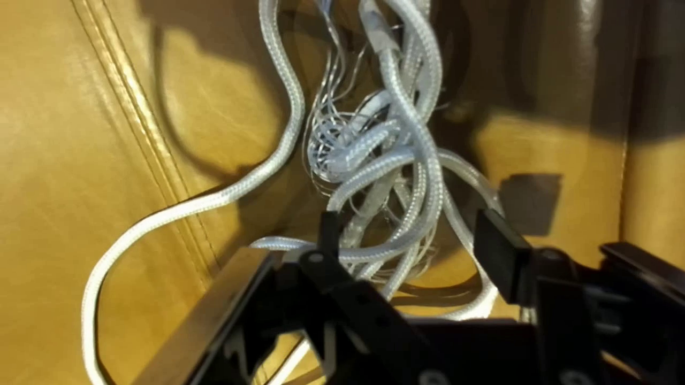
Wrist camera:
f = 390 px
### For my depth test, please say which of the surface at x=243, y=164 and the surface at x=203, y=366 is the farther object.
surface at x=243, y=164

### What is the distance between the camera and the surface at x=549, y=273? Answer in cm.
10.7

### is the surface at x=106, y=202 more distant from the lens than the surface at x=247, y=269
Yes

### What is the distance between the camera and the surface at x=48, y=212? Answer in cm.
18.1

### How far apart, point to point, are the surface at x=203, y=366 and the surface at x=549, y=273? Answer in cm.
9.0

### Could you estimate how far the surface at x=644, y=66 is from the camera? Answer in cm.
17.0

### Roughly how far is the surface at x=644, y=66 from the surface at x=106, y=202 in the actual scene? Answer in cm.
24.7

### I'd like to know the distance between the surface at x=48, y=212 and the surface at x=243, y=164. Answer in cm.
9.3

